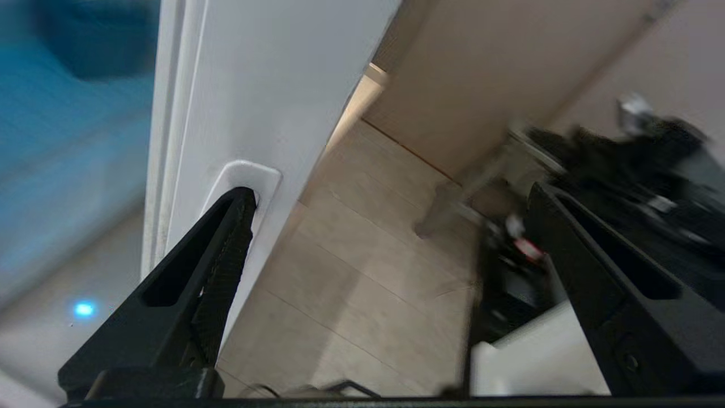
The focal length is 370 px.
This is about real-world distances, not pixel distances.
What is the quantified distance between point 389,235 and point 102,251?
1674 mm

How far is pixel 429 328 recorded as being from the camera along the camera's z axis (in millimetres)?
1794

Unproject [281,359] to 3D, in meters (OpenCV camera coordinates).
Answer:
(-0.291, 0.539, 1.331)

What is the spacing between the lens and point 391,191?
2235 mm

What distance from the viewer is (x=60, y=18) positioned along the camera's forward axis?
39.3 centimetres

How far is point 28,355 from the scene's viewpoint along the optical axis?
0.320m

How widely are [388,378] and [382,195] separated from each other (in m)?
1.008

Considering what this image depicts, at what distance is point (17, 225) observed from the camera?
0.336 meters

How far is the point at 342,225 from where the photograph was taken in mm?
1884

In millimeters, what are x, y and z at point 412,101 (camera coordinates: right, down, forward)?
(281, -611, 2072)

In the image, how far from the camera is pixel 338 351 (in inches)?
58.04

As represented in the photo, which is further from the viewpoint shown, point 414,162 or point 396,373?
point 414,162

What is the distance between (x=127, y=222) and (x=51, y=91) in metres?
0.184

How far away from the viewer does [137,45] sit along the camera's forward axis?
1.492ft

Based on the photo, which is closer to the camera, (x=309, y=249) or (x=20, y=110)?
(x=20, y=110)

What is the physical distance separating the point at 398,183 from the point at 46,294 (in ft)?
6.706

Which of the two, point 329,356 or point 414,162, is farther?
point 414,162
